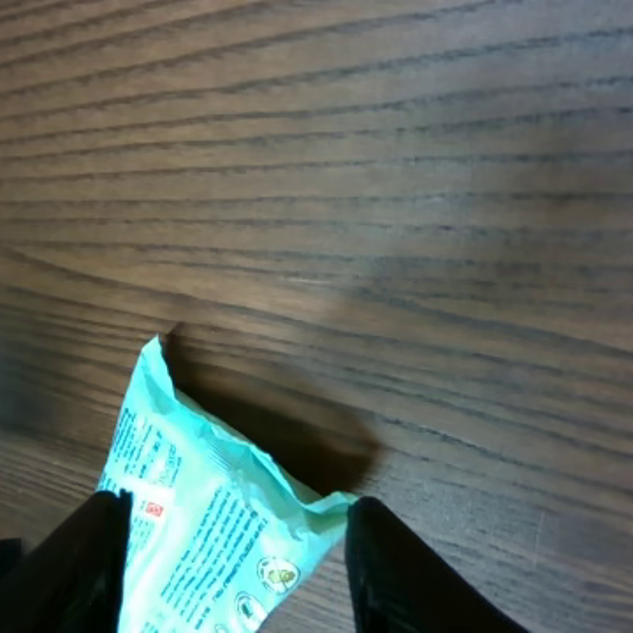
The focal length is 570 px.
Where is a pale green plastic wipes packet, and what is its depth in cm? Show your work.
Pixel: (236, 530)
Endpoints: (108, 459), (281, 598)
Size in the image = sqrt((281 - 108)^2 + (598 - 459)^2) = 222 px
Actual size ≈ 6.7 cm
Distance = focal length * actual size / size in the image = 570 * 6.7 / 222 = 17.2 cm
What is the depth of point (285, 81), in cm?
15.1
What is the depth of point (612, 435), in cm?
14.1
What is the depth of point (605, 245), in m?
0.131
